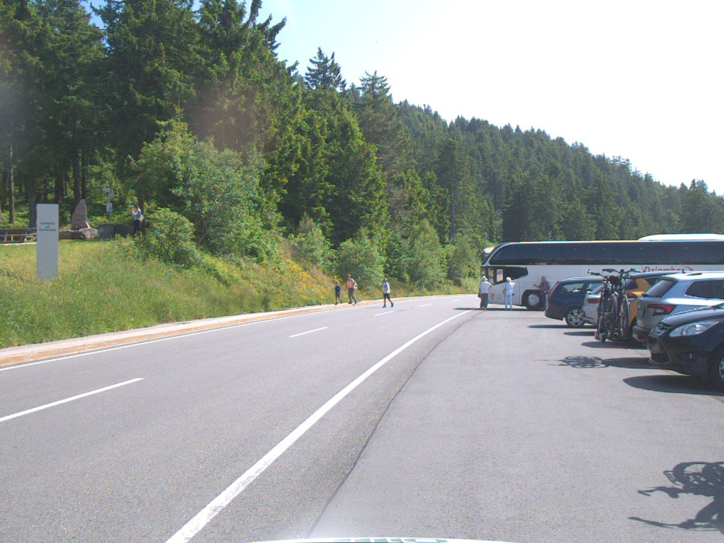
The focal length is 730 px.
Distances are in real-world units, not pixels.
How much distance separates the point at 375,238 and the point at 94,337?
45956mm

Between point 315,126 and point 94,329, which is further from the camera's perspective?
point 315,126

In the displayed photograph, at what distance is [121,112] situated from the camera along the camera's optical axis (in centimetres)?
4924

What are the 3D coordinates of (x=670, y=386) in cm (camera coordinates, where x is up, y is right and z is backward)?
(-149, 421, -1003)

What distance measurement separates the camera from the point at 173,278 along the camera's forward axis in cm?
3030

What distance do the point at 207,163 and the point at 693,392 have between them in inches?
1180

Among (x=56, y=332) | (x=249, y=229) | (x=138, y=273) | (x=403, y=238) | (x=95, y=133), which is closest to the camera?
(x=56, y=332)

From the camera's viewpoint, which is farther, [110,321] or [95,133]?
[95,133]

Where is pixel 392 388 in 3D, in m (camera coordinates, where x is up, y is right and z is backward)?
(-1.50, 0.40, -9.83)

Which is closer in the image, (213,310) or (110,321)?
(110,321)

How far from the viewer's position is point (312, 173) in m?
64.5

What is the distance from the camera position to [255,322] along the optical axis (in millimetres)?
26591

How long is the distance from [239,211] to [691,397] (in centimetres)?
2948

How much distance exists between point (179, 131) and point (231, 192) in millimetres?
4413

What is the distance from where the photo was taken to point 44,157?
50333mm

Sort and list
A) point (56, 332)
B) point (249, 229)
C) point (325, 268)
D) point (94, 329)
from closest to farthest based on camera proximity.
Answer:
1. point (56, 332)
2. point (94, 329)
3. point (249, 229)
4. point (325, 268)

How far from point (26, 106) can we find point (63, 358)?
42.6 metres

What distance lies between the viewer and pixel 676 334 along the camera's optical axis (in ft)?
33.2

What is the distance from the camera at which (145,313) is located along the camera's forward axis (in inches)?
980

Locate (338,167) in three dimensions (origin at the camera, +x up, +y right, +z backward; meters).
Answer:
(9.38, -2.27, -68.86)

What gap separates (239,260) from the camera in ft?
130

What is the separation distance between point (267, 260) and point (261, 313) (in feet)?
43.1

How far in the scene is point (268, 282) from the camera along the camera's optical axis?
4058 cm
